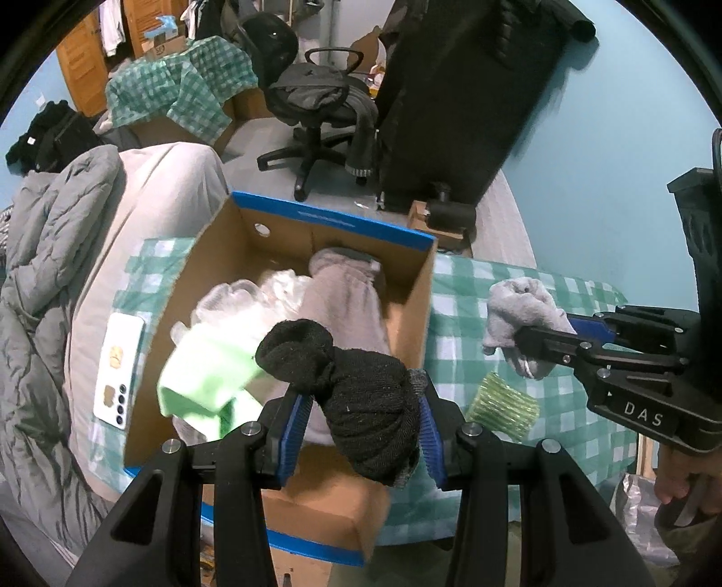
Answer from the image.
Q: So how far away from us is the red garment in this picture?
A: The camera can't see the red garment from here.
Q: At which pixel can you see a grey knitted garment, and how far away, in meters?
A: 348,298, 0.264 m
Q: Find a green-and-white checked cloth and give the pixel.
A: 492,289
Q: Could you figure out which of the surface at 144,228 and the pale green folded cloth is farther away?
A: the surface at 144,228
Q: The surface at 164,229 is how far from the surface at 418,526?
A: around 0.927 m
Q: What's the depth to the surface at 421,321?
A: around 0.239 m
